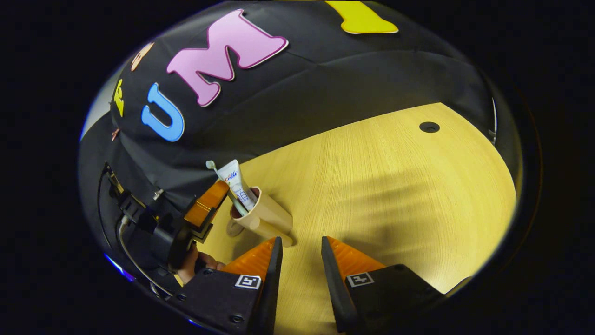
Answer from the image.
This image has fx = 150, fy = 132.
**Estimate how far from the lens the spot at pixel 314,110 is. Answer in a sentence.**
From the viewpoint of this photo, the spot at pixel 314,110 is 16.5 inches away.

**Estimate how far from the lens the spot at pixel 333,126 is. Answer in a sentence.**
From the viewpoint of this photo, the spot at pixel 333,126 is 18.0 inches away.

**Estimate how far from the lens the spot at pixel 399,83 is. Answer in a sentence.**
From the viewpoint of this photo, the spot at pixel 399,83 is 11.3 inches away.

**Estimate how far from the lens the spot at pixel 320,146 is. Answer in a sentence.**
From the viewpoint of this photo, the spot at pixel 320,146 is 16.7 inches away.

